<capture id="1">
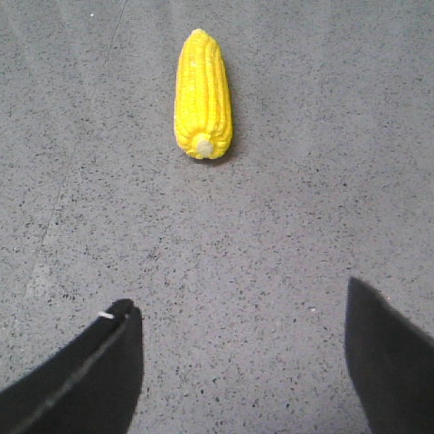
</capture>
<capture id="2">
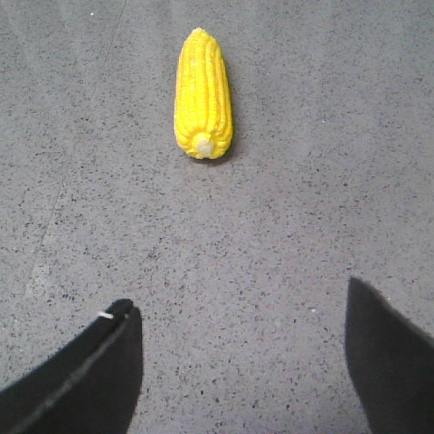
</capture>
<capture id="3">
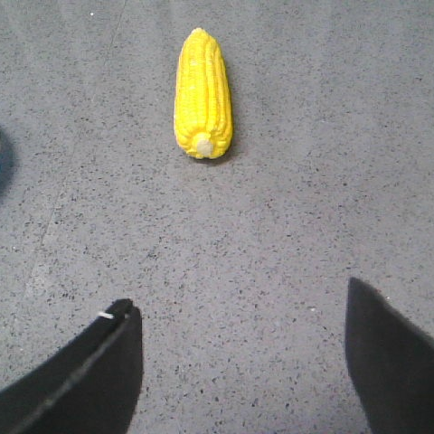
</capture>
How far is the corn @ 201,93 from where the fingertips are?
About 0.294 metres.
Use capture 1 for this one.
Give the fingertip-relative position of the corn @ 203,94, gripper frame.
Left by 0.034 metres, up by 0.027 metres, forward by 0.290 metres.
